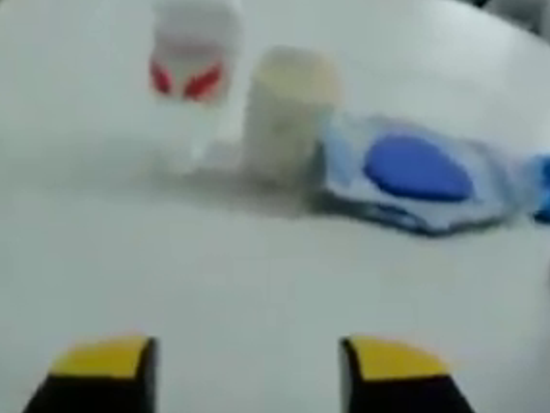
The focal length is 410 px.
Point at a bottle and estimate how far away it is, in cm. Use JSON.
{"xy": [197, 26], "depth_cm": 21.6}
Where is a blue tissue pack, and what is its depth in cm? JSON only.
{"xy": [394, 172], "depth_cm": 31.4}
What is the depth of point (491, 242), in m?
0.297
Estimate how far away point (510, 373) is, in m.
0.206
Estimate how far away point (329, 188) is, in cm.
27.8
